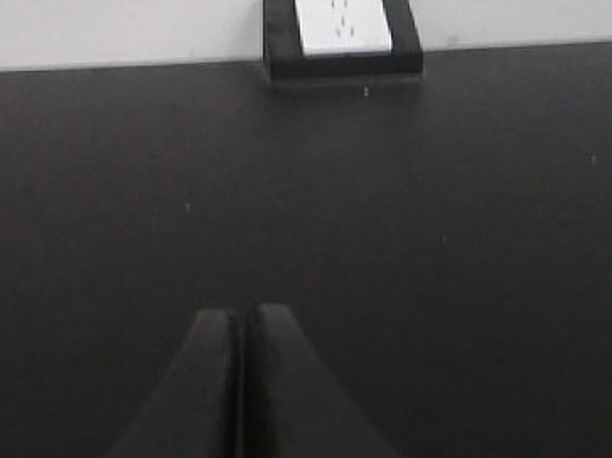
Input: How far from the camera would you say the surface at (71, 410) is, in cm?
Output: 35.4 cm
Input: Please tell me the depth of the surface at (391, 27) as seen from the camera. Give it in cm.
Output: 81.2 cm
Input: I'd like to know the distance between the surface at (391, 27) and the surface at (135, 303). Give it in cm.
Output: 48.3 cm
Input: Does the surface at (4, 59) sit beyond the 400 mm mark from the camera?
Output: yes
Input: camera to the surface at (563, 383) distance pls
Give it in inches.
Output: 15.0 in
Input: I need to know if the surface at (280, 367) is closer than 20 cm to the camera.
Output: yes
